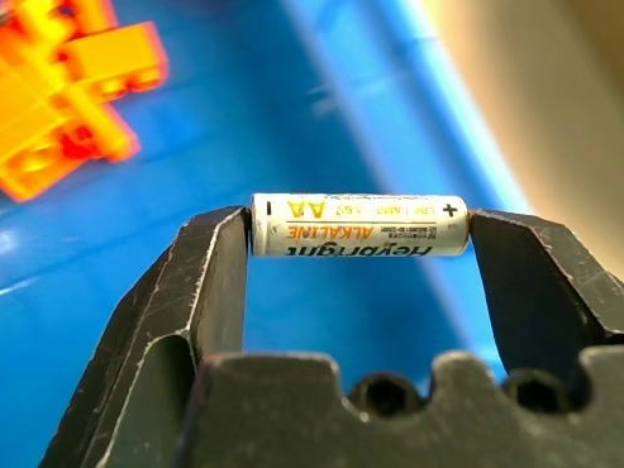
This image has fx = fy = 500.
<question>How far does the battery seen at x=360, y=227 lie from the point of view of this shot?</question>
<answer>105 mm.</answer>
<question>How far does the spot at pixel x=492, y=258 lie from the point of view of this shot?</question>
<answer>96 mm.</answer>
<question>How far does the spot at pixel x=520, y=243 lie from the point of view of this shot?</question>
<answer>81 mm.</answer>
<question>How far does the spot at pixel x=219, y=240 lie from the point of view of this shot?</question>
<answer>80 mm.</answer>
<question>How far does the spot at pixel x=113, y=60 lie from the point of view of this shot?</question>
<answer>183 mm.</answer>
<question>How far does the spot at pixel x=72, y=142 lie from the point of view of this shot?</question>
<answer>175 mm.</answer>
